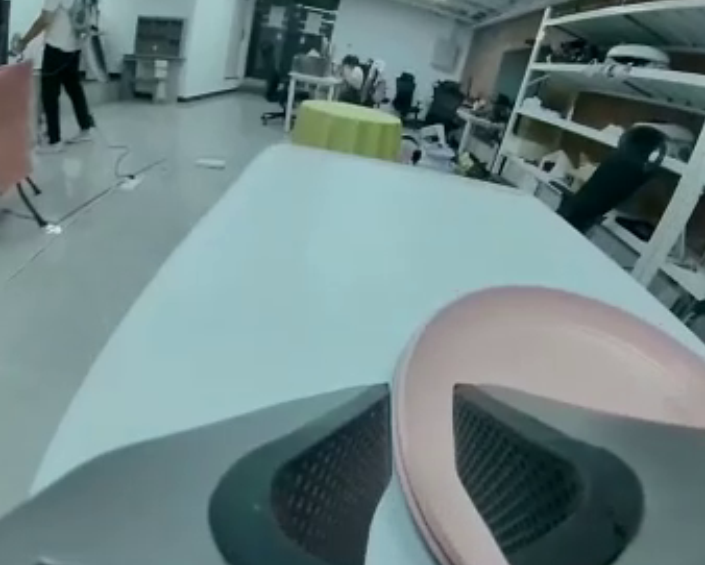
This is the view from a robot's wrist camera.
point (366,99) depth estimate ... 5.0 meters
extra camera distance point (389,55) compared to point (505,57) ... 1.9 meters
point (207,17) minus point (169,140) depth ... 1.1 meters
